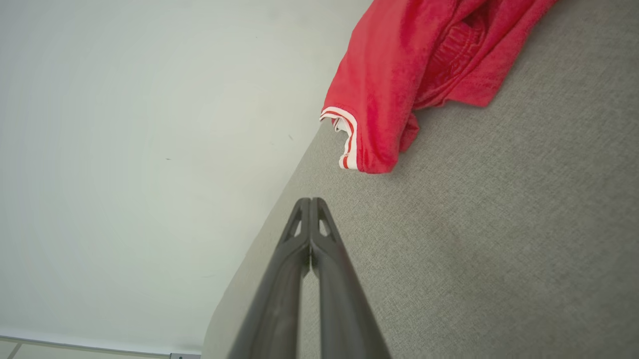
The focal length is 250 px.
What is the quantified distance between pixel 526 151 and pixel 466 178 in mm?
36

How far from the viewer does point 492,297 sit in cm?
13.1

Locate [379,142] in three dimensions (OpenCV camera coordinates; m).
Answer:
(0.046, -0.027, 0.188)

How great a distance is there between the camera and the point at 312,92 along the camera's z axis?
56.3 centimetres

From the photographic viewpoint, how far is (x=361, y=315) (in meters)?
0.057

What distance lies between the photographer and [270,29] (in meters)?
0.487

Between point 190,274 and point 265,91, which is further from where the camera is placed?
point 190,274

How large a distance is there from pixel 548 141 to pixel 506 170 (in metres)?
0.025

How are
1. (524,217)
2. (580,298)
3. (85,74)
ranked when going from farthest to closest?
(85,74), (524,217), (580,298)

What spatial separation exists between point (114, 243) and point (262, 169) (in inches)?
19.27

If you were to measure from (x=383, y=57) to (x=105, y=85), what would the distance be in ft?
1.892

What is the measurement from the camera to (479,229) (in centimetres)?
14.7

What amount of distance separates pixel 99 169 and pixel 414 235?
0.713 metres

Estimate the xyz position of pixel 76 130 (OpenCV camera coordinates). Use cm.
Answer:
(-52.9, -10.3, 51.3)

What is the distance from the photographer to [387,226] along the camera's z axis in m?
0.204

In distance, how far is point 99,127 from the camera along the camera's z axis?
0.521m

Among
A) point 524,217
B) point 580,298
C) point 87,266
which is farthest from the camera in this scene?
point 87,266

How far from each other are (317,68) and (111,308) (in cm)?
101.6

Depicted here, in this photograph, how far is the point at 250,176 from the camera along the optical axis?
0.645 metres

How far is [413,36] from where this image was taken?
6.66 inches

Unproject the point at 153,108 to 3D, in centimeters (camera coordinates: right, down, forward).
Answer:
(-36.0, -15.0, 52.5)

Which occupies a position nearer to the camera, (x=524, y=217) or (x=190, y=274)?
(x=524, y=217)

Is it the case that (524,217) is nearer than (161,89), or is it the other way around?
(524,217)
